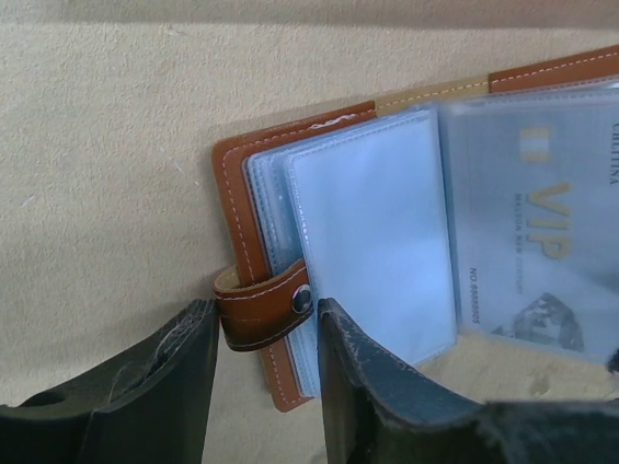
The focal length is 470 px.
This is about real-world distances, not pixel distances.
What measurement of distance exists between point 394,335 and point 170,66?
119 millimetres

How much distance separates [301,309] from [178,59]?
0.08 m

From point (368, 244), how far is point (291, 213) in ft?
0.10

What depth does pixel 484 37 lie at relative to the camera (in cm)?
16.9

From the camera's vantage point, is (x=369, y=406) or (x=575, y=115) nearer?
(x=369, y=406)

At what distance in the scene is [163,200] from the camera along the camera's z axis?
14.5cm

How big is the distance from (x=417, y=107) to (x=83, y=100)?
10.6cm

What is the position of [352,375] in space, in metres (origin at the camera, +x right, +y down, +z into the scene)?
(0.007, 0.026, 0.084)

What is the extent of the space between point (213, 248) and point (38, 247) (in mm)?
52

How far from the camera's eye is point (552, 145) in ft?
0.46

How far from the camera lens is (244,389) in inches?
6.98

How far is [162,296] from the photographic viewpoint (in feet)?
0.51

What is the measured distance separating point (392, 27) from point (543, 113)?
0.181ft

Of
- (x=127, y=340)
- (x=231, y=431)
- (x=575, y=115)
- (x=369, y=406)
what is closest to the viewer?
(x=369, y=406)

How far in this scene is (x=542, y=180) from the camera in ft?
0.48

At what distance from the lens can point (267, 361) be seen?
0.17 m

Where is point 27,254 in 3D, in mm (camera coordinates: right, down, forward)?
(-83, 7, 135)

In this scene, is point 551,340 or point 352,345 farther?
point 551,340

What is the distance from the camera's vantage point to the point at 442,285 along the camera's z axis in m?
0.18

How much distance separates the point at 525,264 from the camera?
0.16 m

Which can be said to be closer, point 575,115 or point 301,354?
point 575,115

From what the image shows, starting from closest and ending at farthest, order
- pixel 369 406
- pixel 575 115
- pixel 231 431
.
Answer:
pixel 369 406, pixel 575 115, pixel 231 431

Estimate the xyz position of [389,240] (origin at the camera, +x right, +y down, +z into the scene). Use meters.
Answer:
(0.027, 0.003, 0.161)
